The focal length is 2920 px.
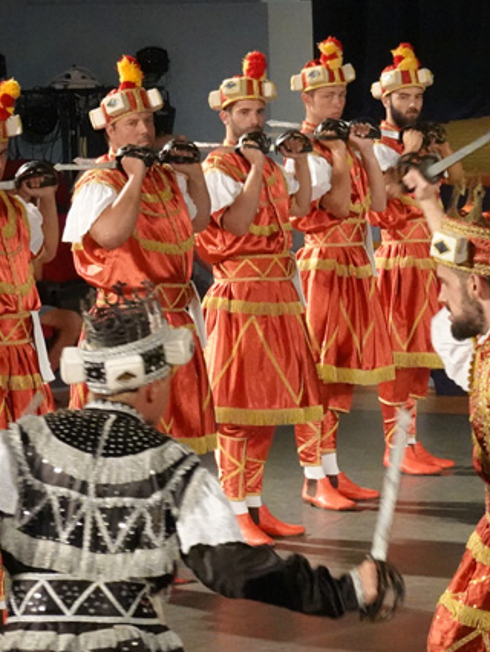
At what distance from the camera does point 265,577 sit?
4.39 m

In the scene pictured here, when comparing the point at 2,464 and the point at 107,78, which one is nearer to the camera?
the point at 2,464

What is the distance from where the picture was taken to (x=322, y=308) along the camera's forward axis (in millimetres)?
11431

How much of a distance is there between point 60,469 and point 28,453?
68mm

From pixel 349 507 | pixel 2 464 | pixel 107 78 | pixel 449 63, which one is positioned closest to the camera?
pixel 2 464

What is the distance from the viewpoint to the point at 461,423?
1409 cm

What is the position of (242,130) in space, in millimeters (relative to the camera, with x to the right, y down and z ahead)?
(-8, -708, 10569)

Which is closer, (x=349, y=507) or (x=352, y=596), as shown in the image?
(x=352, y=596)

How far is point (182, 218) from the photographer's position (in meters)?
9.40

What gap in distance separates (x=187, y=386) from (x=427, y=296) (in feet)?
10.2

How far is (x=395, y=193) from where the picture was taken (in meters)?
12.1

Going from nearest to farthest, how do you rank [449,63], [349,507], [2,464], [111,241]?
[2,464], [111,241], [349,507], [449,63]

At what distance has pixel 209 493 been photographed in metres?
4.51

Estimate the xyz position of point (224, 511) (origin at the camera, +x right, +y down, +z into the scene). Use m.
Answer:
(-0.03, 0.29, 4.48)

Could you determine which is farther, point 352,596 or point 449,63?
point 449,63

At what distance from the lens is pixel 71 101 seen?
720 inches

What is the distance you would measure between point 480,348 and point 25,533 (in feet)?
5.61

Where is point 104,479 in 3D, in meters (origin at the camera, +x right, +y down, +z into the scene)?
(-0.21, 0.24, 4.47)

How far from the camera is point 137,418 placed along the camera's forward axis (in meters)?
4.71

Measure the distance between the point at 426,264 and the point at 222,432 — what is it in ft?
7.30

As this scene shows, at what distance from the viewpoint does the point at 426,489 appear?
458 inches

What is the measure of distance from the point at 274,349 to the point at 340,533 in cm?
69

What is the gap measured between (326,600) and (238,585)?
0.54ft
